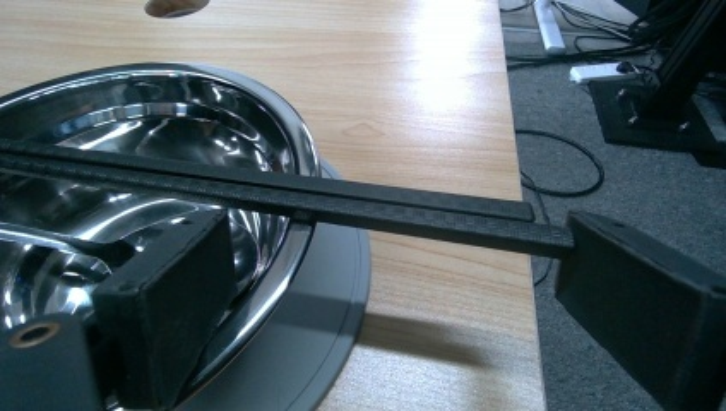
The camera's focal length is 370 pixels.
**Depth of the spot at pixel x=250, y=247 from the viewer? Roughly is fine. Use a full sentence.**
Looking through the camera, the spot at pixel x=250, y=247 is about 5 in away.

**Depth of the spot at pixel x=689, y=161 from the viewer? Roughly is fine. Use a full sentence.**
Looking through the camera, the spot at pixel x=689, y=161 is about 41 in away.

**Depth of the bowl at x=172, y=146 from the viewer? Roughly is fine. Use a full sentence.**
Looking through the camera, the bowl at x=172, y=146 is about 6 in away.

**Depth of the plate at x=338, y=290 from the viewer? Roughly is fine. Use a full sentence.**
Looking through the camera, the plate at x=338, y=290 is about 5 in away.

